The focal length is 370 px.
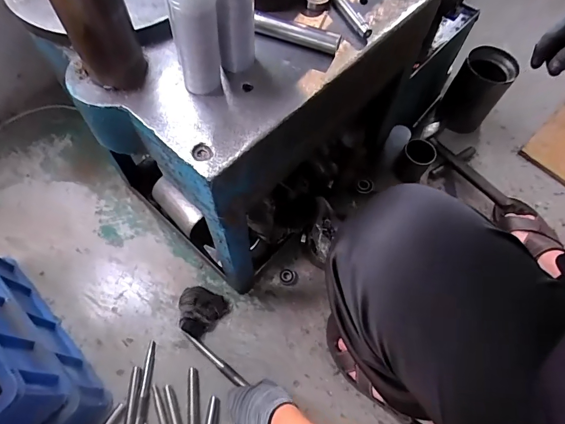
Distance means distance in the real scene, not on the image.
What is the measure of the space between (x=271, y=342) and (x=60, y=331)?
0.40 meters

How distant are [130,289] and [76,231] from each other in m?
0.19

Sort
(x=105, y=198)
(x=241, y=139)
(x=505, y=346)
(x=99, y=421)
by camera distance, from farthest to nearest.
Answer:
(x=105, y=198) > (x=99, y=421) > (x=241, y=139) > (x=505, y=346)

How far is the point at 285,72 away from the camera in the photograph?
0.45 m

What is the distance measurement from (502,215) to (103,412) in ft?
2.92

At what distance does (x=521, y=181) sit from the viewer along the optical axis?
0.92 metres

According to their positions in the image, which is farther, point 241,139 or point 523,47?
point 523,47

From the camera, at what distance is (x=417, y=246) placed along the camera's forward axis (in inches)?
12.23

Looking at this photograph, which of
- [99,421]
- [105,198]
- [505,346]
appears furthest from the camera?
[105,198]

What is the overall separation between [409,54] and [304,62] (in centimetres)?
24.9

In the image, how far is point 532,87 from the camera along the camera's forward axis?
1.02 m

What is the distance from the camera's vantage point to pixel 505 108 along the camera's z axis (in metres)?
0.99

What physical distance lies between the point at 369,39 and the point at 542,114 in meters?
0.81

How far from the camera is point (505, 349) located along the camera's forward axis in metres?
0.30

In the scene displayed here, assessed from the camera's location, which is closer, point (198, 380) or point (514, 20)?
point (198, 380)

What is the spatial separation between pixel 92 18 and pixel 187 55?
9.1cm

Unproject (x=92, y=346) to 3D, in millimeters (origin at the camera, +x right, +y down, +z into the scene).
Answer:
(-362, 255, 715)

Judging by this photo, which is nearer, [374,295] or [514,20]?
[374,295]

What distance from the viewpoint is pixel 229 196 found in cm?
43.1

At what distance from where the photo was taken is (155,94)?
42.2cm

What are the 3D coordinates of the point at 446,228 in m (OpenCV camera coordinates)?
(0.136, 0.013, 0.312)

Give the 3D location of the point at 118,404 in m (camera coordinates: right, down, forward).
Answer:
(-0.291, 0.341, 0.670)

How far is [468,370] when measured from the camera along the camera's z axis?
312 mm
